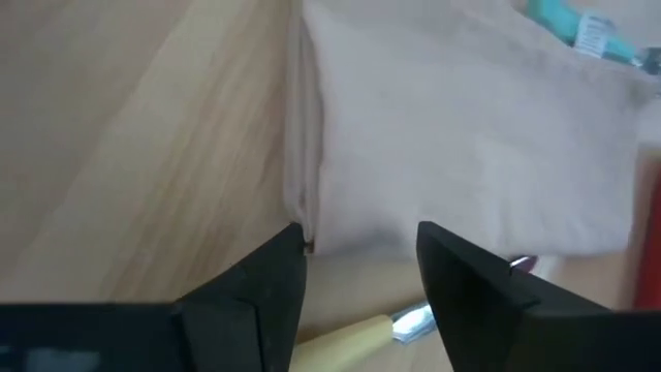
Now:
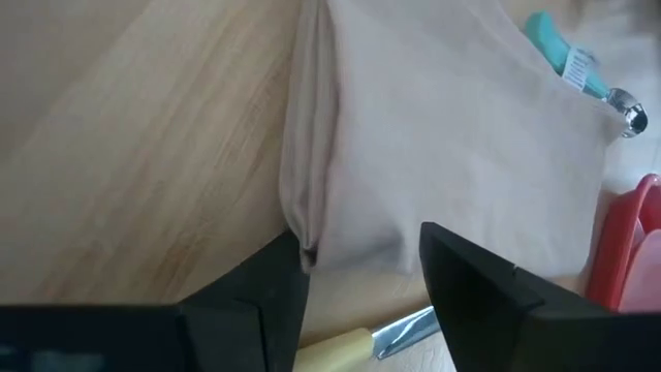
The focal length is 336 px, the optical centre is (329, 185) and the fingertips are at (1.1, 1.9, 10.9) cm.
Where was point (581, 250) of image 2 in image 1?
[622, 223]
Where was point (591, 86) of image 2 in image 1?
[613, 50]
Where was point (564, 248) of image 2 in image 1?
[599, 224]
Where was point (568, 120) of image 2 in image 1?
[586, 89]
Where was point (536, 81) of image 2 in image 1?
[540, 55]
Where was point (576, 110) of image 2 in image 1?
[596, 77]
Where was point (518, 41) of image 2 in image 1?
[514, 21]
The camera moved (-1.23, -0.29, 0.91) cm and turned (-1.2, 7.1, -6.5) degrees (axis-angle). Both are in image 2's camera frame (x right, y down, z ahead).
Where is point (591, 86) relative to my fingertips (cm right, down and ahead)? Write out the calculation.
Match in image 1: (613, 50)
Lens distortion: small
Corrected for the turn = (613, 50) rotated by (1.2, -7.1, 6.5) degrees = (562, 83)
Parallax in x = 562 - 591 = -29 px
Pixels from centre = 562 - 329 = 233 px
Depth = (focal length × move right - pixels from centre × move ahead) / parallax = (336 × (-1.23) - 233 × 0.91) / (-29) = (-413.28 - 212.03) / (-29) = -625.31 / (-29) = 21.6 cm
Right of the camera ≈ 17.1 cm
Down from the camera ≈ -6.5 cm
From the fingertips = (right, down, depth) - fingertips = (17.1, -6.5, 21.6) - (1.1, 1.9, 10.9) = (16.0, -8.4, 10.7) cm
Would the fingertips close on that exact spot? no
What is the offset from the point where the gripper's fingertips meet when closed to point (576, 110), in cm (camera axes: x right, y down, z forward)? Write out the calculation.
Match in image 1: (596, 77)
Lens distortion: small
Corrected for the turn = (596, 77) rotated by (1.2, -7.1, 6.5) degrees = (545, 105)
Parallax in x = 545 - 576 = -31 px
Pixels from centre = 545 - 329 = 216 px
Depth = (focal length × move right - pixels from centre × move ahead) / parallax = (336 × (-1.23) - 216 × 0.91) / (-31) = (-413.28 - 196.56) / (-31) = -609.84 / (-31) = 19.7 cm
Right of the camera ≈ 14.7 cm
Down from the camera ≈ -4.5 cm
From the fingertips = (right, down, depth) - fingertips = (14.7, -4.5, 19.7) - (1.1, 1.9, 10.9) = (13.6, -6.4, 8.8) cm
Would the fingertips close on that exact spot? no
